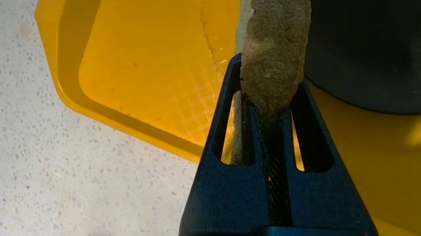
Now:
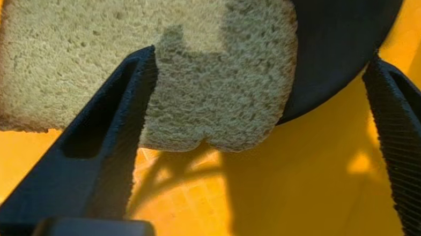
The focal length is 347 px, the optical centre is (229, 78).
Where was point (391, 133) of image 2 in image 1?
on the gripper
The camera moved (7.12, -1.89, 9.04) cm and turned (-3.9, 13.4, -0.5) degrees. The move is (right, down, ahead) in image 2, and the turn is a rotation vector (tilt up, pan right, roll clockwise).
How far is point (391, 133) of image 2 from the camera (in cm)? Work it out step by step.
In image 1: it moves with the camera, so can't triangulate
Depth by eye ≈ 10.5 cm
